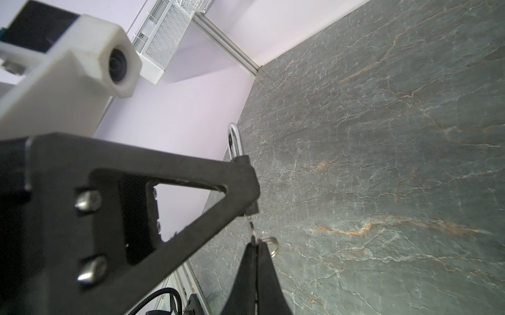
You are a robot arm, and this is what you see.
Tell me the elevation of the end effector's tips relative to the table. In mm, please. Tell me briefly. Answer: I'd estimate 193 mm.
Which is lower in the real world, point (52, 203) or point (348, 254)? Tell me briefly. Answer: Point (348, 254) is lower.
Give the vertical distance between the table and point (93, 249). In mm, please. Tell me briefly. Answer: Its height is 259 mm.
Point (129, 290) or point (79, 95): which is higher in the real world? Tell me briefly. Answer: It's point (79, 95).
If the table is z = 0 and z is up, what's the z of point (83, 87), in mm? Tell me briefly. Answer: Its height is 295 mm.
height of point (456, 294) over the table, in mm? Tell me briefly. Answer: It's 0 mm up.
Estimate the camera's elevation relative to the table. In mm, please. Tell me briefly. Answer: The camera is at 262 mm.
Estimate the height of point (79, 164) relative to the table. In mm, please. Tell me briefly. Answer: Its height is 274 mm.
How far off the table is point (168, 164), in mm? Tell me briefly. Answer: Its height is 248 mm.
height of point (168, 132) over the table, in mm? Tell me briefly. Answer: It's 193 mm up.
